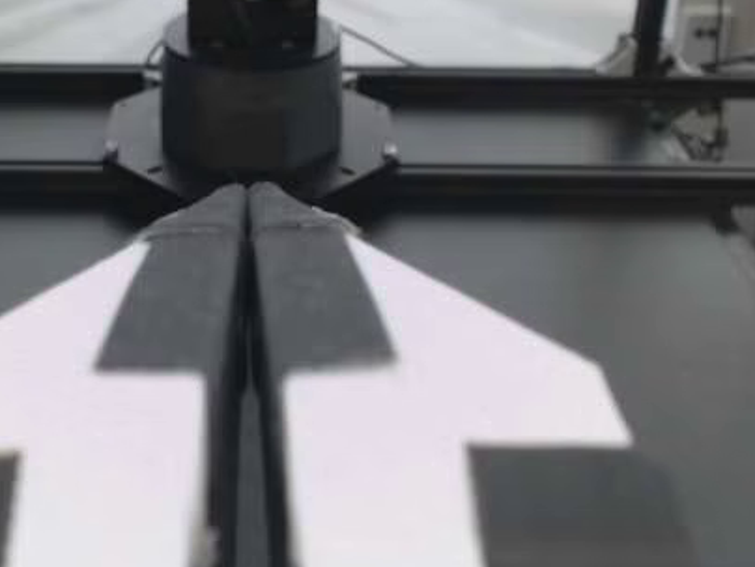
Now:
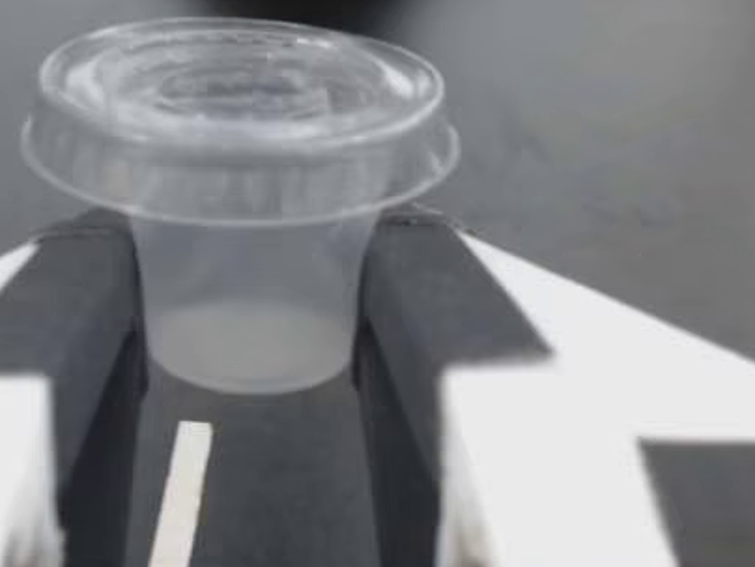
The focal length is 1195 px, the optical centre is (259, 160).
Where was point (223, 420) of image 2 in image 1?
out of view
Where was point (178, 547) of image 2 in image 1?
out of view
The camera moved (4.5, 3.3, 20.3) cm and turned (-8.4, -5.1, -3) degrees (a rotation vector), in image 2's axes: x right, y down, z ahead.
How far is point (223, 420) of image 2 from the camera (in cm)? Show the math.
Same point in image 1: out of view, so can't triangulate
Depth by eye ≈ 28.8 cm
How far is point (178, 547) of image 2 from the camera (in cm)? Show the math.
Same point in image 1: out of view, so can't triangulate
Depth by eye ≈ 25.9 cm
